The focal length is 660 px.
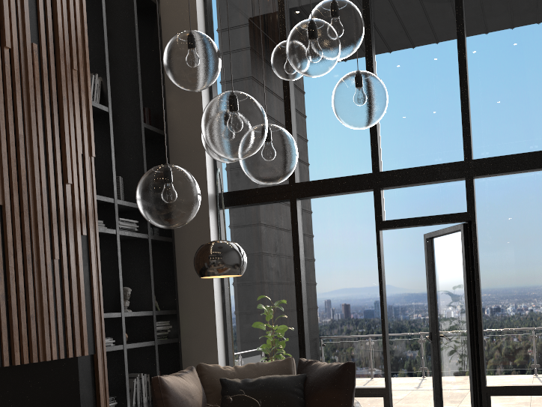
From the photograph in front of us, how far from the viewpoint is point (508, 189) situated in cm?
593

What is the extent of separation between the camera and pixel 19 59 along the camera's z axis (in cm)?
500

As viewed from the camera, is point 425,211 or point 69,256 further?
point 425,211

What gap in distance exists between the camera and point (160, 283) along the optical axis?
686cm

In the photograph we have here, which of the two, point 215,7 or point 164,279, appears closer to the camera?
point 164,279

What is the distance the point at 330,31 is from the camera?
7.50 ft

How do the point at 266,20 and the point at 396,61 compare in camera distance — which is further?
the point at 266,20

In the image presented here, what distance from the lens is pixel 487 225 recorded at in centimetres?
596

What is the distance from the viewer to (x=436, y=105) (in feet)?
20.6

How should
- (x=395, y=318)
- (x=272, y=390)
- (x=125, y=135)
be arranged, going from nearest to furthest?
(x=272, y=390), (x=125, y=135), (x=395, y=318)

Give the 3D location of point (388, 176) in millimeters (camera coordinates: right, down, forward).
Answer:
(1116, -249, 6272)

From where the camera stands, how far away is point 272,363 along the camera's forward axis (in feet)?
16.5

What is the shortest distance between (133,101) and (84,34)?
1.07m

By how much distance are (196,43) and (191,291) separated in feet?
14.1

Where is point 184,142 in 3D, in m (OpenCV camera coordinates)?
(-0.89, -0.61, 6.99)

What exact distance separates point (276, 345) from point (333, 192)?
1658 mm

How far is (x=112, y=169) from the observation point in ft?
19.9

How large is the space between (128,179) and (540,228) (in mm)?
3915

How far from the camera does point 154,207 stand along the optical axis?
2407mm

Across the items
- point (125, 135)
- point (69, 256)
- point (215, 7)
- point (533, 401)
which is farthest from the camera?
point (215, 7)

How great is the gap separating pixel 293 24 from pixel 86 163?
2702 mm

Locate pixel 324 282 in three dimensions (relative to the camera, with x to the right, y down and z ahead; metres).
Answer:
(0.53, 0.78, 6.49)

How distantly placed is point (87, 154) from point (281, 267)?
2225 millimetres
